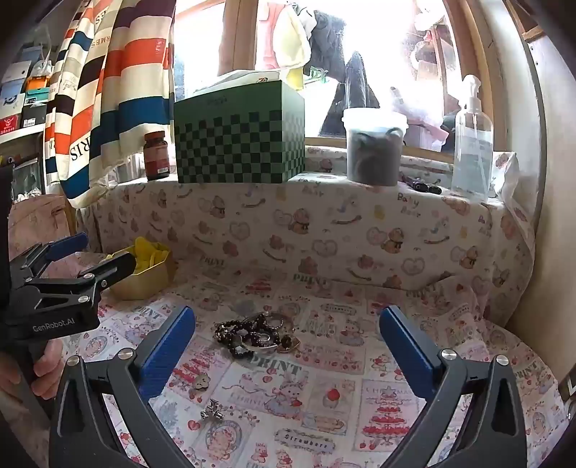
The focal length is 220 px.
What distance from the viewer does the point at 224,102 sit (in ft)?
0.777

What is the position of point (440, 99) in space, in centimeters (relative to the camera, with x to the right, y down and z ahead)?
(65.5, -62.0, 63.0)

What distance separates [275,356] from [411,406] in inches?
5.41

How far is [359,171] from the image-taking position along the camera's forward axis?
0.280 metres

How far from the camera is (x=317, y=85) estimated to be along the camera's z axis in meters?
0.635

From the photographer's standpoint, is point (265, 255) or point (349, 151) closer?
point (349, 151)

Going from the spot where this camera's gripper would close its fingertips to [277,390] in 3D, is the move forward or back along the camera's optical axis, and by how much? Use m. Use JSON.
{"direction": "forward", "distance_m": 0.028}

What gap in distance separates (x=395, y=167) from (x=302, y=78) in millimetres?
574

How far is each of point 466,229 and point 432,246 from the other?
59 mm

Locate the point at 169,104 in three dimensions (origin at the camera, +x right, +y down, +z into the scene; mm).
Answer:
(-254, -297, 356)

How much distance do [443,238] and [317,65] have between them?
0.738m

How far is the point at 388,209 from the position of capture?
26.2 centimetres

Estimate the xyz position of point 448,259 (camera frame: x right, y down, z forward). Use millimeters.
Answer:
(231, 24, 258)

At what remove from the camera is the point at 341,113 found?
2.135ft

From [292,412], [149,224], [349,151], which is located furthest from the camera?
[149,224]

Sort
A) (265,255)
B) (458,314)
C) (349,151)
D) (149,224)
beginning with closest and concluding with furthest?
(458,314), (349,151), (265,255), (149,224)

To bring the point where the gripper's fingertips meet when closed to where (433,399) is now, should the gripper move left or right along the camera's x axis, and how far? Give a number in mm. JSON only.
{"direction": "right", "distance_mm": 41}

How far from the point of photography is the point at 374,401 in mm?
140

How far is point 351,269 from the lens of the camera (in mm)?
310

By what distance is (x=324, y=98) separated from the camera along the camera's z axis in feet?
2.142

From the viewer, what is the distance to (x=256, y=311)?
0.257 meters

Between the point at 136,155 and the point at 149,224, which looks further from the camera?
the point at 136,155

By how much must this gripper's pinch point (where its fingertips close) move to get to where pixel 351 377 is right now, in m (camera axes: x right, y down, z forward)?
(0.056, 0.085, 0.038)

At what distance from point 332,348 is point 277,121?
25.8cm

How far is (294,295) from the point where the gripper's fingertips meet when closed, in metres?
0.161

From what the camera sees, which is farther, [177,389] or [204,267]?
[204,267]

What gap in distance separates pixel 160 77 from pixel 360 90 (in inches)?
22.29
